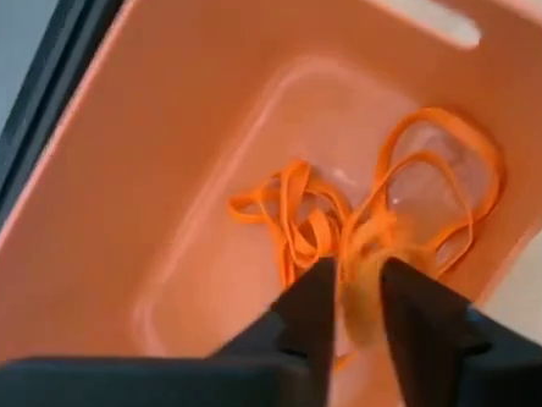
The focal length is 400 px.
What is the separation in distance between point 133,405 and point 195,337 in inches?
6.83

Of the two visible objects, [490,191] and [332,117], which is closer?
[490,191]

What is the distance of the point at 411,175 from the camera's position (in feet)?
0.55

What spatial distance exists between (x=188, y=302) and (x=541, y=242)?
166 mm

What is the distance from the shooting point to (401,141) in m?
0.17

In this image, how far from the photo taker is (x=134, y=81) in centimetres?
14.6

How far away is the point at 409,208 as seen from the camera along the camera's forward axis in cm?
16.8

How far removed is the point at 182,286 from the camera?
0.21 metres

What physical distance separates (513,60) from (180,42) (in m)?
0.11

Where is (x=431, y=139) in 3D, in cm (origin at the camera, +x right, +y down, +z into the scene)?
(7.0, -2.8, 16.6)

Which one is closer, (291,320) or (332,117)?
(291,320)

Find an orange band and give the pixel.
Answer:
[358, 253]

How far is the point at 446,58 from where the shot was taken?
0.419 feet

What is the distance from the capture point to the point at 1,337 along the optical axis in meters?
0.16

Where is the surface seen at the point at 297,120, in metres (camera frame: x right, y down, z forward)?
(0.013, -0.040, 0.190)

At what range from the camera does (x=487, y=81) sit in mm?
120

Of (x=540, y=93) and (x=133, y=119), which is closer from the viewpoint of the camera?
(x=540, y=93)

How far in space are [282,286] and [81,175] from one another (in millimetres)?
96
